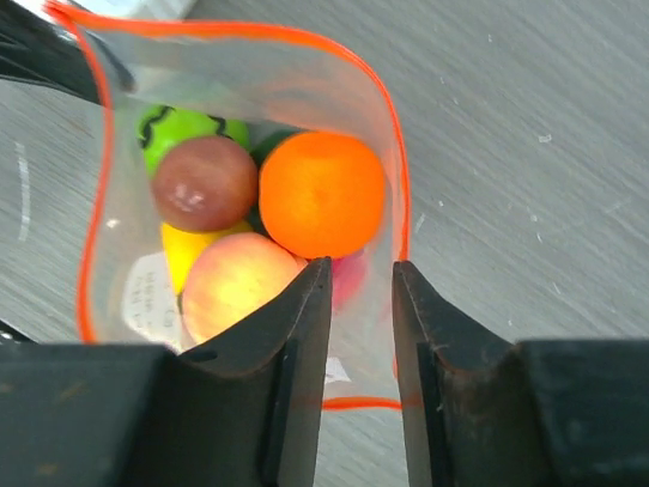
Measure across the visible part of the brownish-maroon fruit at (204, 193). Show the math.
True span ≈ 5.8 cm
Edges: (204, 137), (204, 231)
Span in the image = 231 - 137 = 94 px
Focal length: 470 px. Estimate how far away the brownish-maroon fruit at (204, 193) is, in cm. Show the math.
Distance from the camera = focal length * true span / span in the image = 470 * 5.8 / 94 = 29.0 cm
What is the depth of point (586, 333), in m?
0.430
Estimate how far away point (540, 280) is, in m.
0.425
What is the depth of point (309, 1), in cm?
39.8
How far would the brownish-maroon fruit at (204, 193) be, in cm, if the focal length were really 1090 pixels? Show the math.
Distance from the camera = focal length * true span / span in the image = 1090 * 5.8 / 94 = 67.3 cm
